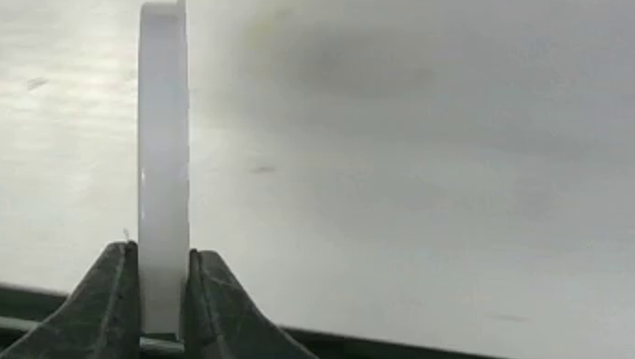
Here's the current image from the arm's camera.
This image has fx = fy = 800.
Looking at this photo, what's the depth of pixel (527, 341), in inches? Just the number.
11.0

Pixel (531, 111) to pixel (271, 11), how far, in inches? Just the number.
3.3

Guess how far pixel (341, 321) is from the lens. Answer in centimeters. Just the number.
27.6

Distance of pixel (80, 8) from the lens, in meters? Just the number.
0.238

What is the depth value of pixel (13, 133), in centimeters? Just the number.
25.0

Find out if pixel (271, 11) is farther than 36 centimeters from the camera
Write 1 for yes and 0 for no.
0

